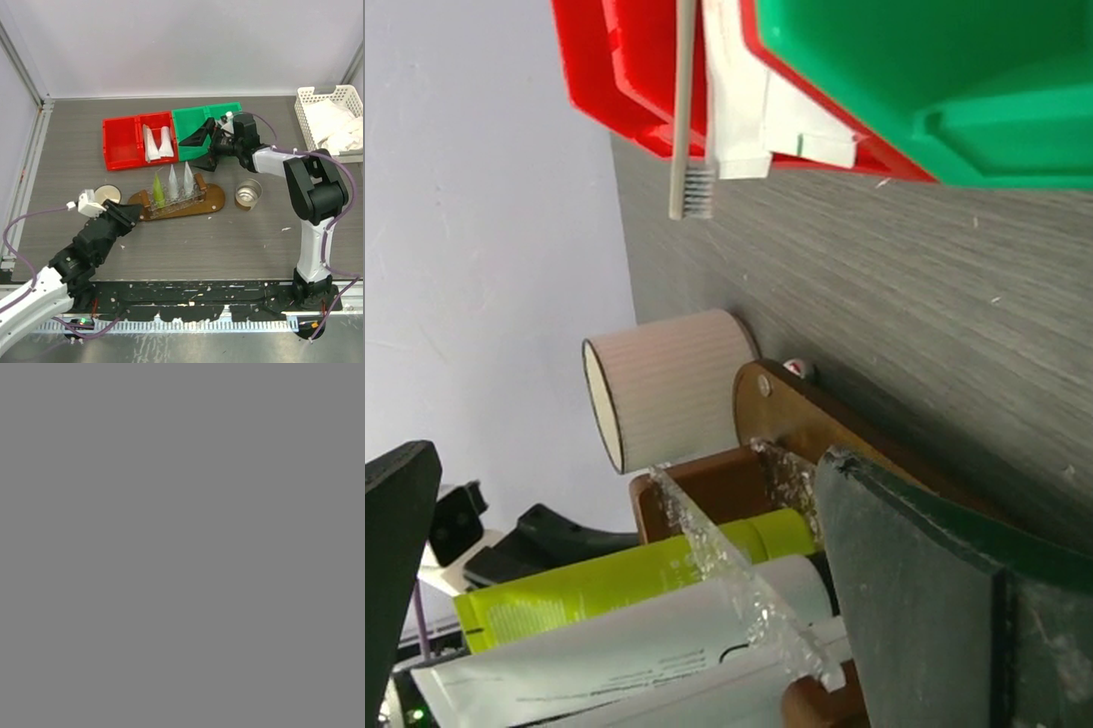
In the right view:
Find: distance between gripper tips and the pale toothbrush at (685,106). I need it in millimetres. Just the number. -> 145
